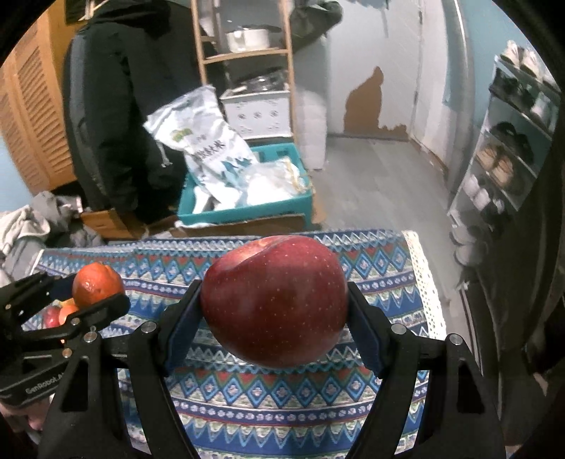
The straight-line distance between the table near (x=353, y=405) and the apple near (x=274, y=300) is 28 centimeters.
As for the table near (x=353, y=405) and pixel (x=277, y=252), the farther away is the table near (x=353, y=405).
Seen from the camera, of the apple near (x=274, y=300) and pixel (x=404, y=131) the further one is pixel (x=404, y=131).
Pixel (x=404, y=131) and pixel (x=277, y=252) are 183 centimeters apart.
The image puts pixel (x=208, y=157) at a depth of 53 centimeters.
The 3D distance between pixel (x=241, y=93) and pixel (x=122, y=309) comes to 77 centimeters.
